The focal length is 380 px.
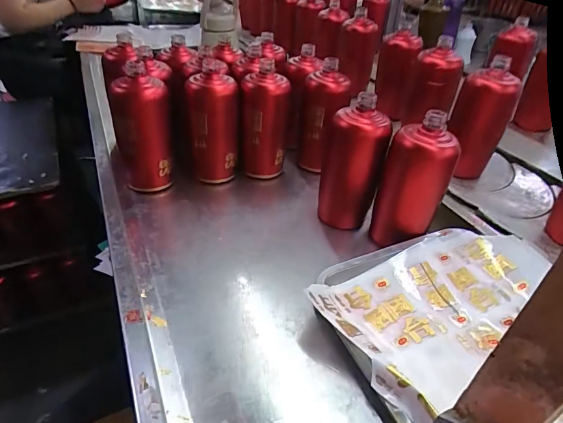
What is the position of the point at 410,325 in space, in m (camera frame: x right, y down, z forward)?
(0.145, 0.128, 0.431)

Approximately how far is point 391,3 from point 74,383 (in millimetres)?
1705

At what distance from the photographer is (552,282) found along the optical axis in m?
0.187

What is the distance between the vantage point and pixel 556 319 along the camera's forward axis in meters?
0.190

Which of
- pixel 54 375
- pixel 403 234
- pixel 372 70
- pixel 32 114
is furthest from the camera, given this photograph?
pixel 32 114

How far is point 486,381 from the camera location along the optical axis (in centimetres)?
23.6

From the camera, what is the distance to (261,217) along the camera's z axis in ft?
1.940

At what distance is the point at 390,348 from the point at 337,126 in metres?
0.293

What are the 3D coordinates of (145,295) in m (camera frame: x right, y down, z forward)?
(-0.157, 0.097, 0.443)

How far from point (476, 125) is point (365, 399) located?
1.560 ft

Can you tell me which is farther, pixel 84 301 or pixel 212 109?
pixel 84 301

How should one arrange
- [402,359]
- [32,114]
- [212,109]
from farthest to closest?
[32,114] > [212,109] > [402,359]

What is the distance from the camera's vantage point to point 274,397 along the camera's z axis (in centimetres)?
36.0

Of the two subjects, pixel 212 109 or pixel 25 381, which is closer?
pixel 212 109

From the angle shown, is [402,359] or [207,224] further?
[207,224]

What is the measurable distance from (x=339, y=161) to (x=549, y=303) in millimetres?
388

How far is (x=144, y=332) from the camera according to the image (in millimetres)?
408

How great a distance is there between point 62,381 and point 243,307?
94.0cm

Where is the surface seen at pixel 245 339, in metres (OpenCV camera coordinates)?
(-0.038, 0.136, 0.409)

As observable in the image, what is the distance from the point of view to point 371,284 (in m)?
0.472

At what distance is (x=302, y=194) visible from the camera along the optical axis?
2.159 ft

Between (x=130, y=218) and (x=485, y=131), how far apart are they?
582mm

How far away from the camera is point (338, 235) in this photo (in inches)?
22.79
